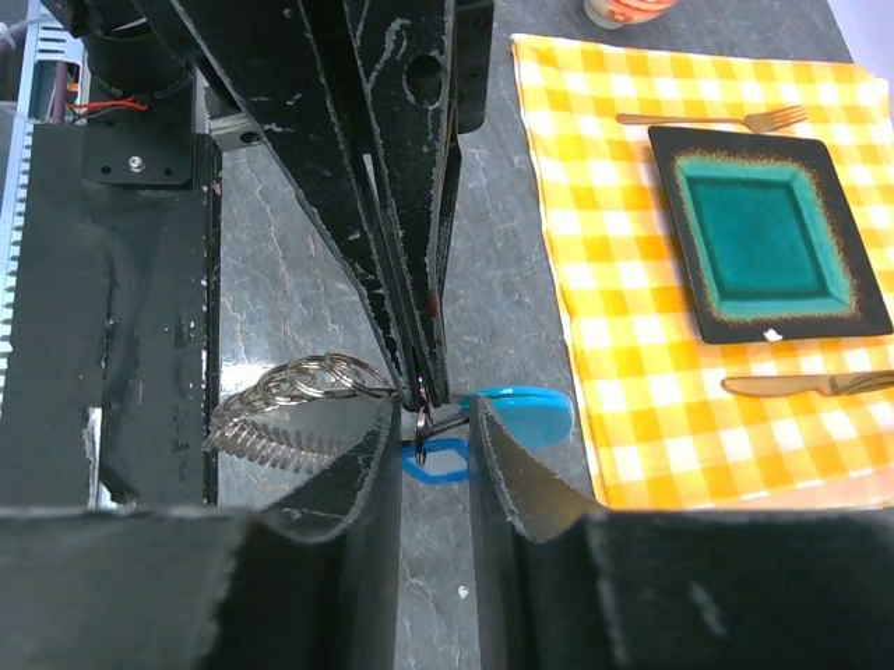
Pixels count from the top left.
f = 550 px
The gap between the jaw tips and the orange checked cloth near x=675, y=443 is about 326 mm.
